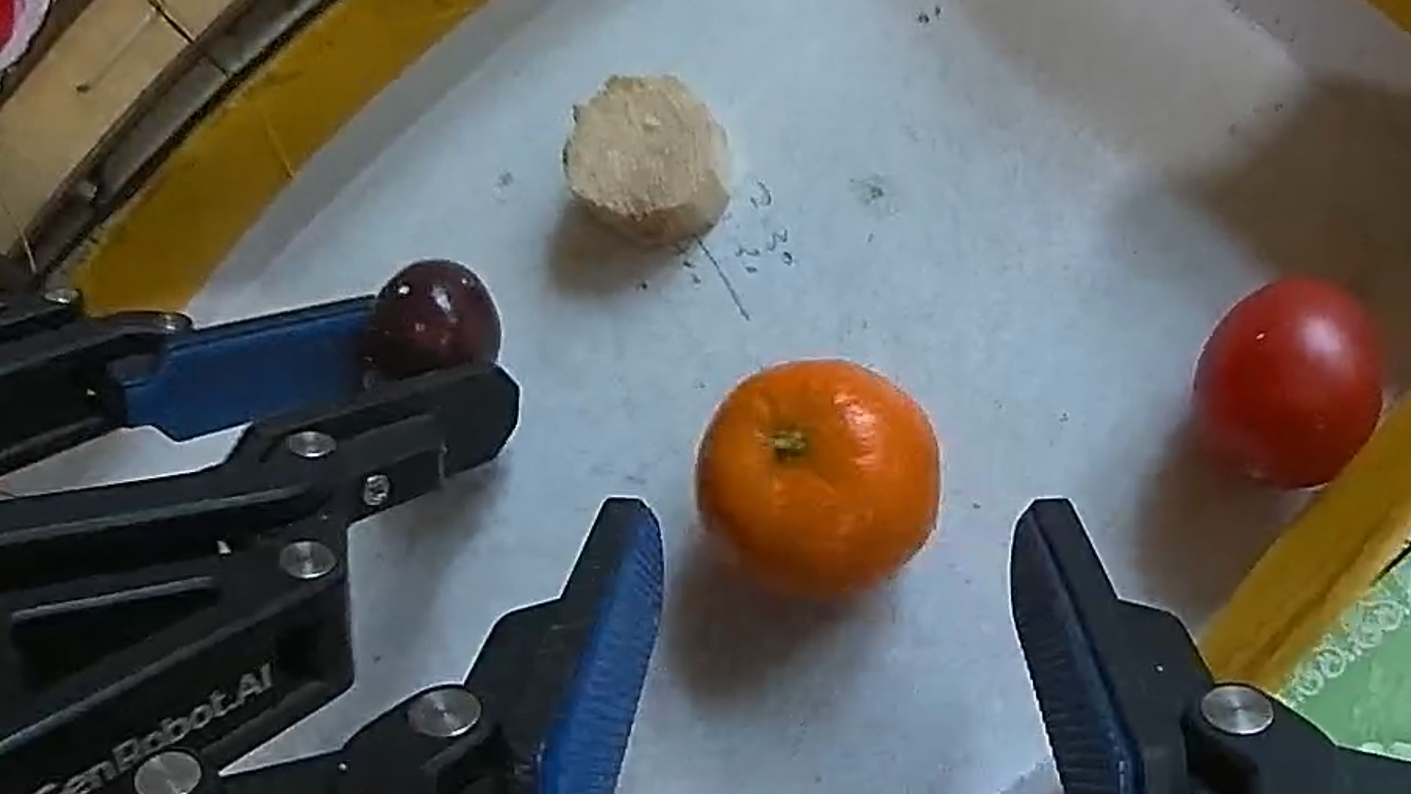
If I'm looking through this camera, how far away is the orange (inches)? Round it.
5 inches
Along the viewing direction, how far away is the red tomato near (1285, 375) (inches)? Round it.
5 inches
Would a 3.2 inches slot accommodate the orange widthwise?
Yes
